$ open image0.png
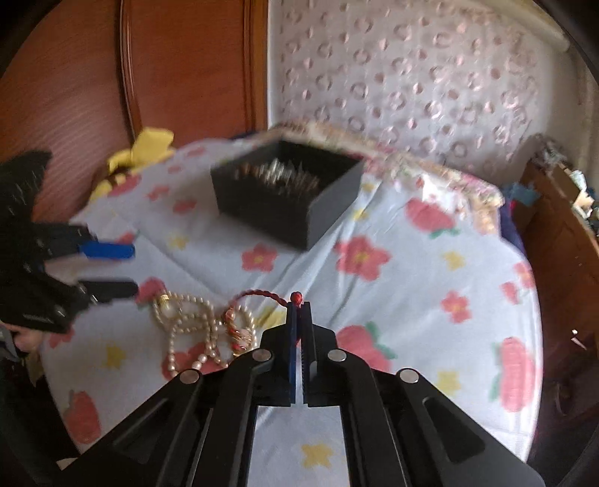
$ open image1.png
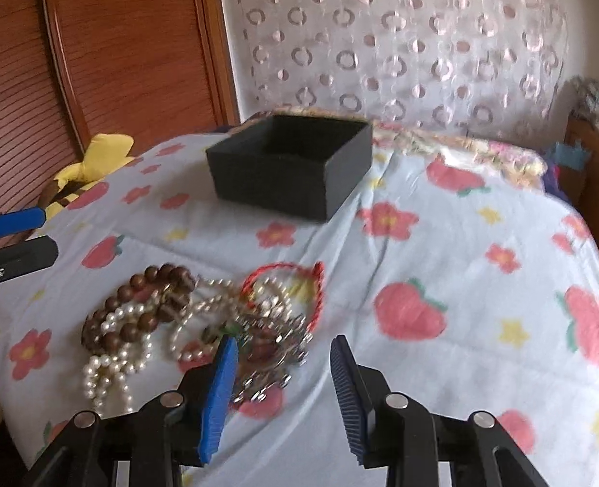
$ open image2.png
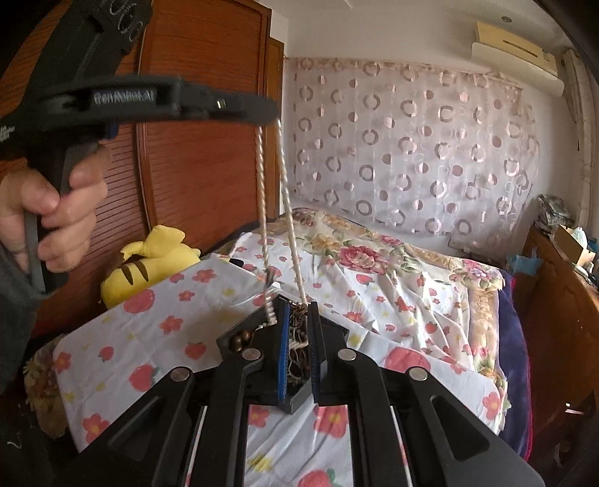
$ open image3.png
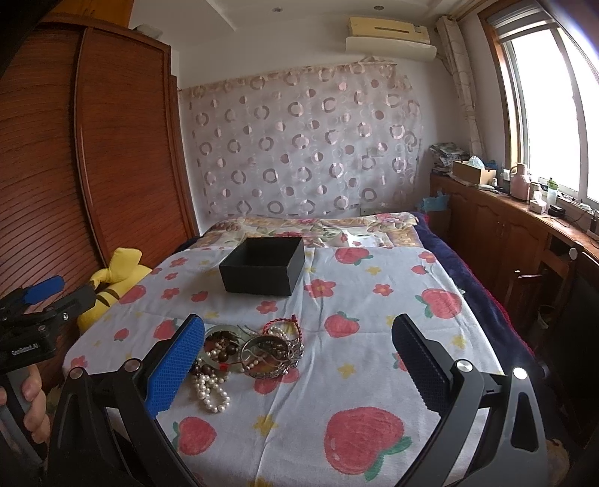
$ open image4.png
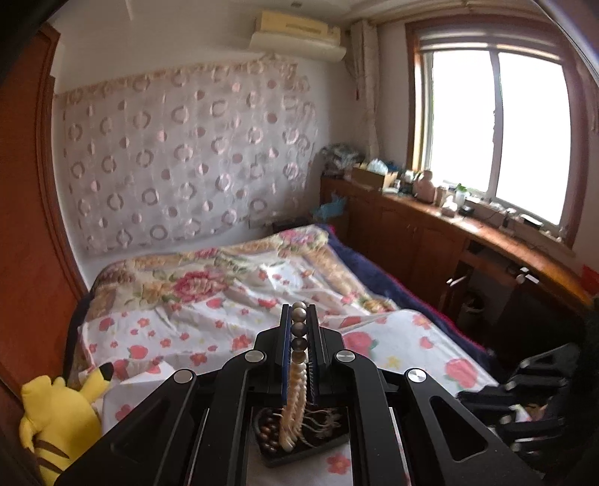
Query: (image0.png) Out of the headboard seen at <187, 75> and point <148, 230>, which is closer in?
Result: point <148, 230>
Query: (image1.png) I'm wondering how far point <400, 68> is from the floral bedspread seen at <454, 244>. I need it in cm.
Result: 193.1
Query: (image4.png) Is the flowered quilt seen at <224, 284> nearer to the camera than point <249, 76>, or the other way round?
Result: flowered quilt seen at <224, 284>
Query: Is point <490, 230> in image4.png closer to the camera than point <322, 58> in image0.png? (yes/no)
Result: Yes.
